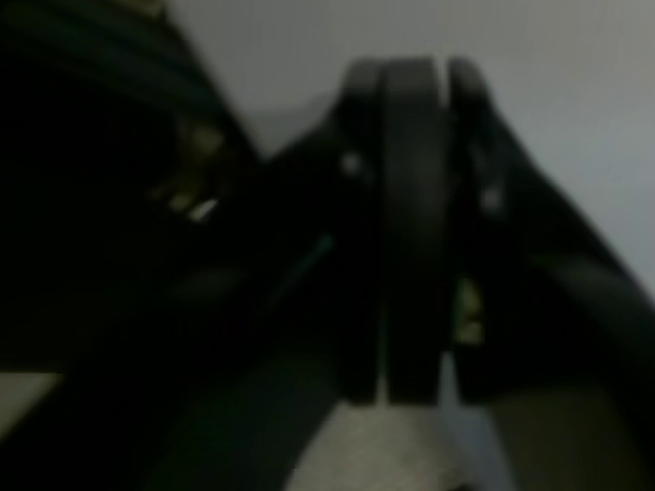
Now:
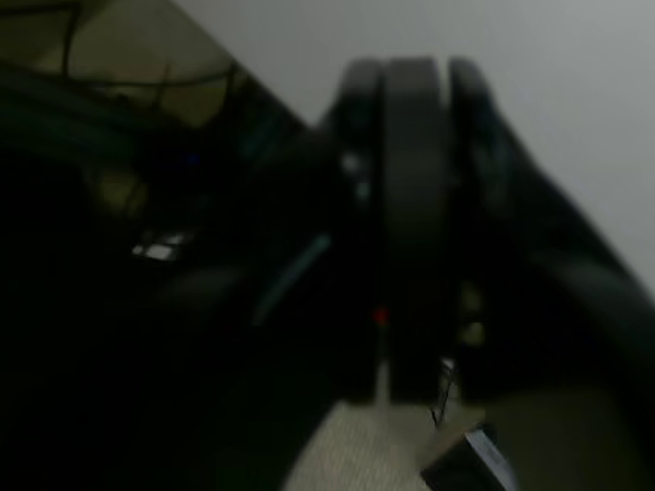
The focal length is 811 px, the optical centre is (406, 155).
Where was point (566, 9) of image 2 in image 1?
[595, 66]
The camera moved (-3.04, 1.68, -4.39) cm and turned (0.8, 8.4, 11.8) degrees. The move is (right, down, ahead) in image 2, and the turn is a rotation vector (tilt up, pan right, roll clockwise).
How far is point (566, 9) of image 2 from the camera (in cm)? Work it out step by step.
In image 1: (595, 66)
Lens distortion: small
Without the rotation = (595, 66) rotated by (-0.8, -8.4, -11.8) degrees = (453, 55)
Disparity in x = 453 - 566 = -113 px
Pixels from centre = 453 - 406 = 47 px
Depth = (focal length * move right - pixels from centre * move ahead) / disparity = (811 * (-3.04) - 47 * (-4.39)) / (-113) = (-2465.44 - (-206.33)) / (-113) = -2259.11 / (-113) = 20.0 cm
